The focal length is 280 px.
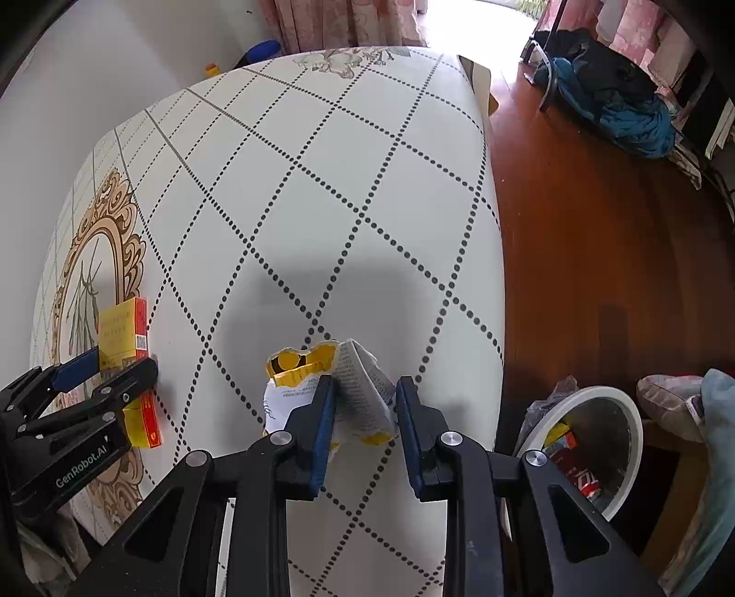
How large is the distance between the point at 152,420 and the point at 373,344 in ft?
0.509

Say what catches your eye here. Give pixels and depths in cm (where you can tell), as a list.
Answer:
- torn white-and-yellow paper packet (344, 391): 11.5 cm
- reddish wooden floor (574, 253): 54.7 cm
- white round bin (636, 427)

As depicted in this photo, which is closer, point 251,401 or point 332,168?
point 251,401

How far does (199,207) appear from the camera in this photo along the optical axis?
16.4 cm

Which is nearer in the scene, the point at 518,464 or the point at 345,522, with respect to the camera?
the point at 518,464

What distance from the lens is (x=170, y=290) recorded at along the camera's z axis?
0.154 meters

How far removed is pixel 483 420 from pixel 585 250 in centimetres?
68.3

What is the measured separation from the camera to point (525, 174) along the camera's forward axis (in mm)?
600

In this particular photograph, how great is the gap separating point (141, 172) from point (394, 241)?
0.262 m

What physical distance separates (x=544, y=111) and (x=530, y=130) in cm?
16.5

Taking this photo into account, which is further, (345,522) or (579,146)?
(579,146)

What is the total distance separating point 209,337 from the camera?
0.475 ft

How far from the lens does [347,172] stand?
0.506 feet

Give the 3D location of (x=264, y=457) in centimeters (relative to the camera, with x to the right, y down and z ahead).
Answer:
(-2.9, 4.1, 6.8)

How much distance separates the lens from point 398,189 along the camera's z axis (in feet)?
0.486

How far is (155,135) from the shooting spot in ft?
0.652

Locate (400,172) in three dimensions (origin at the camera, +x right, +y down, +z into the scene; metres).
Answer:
(0.020, -0.081, 0.150)

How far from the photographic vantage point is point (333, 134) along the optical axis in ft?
0.531
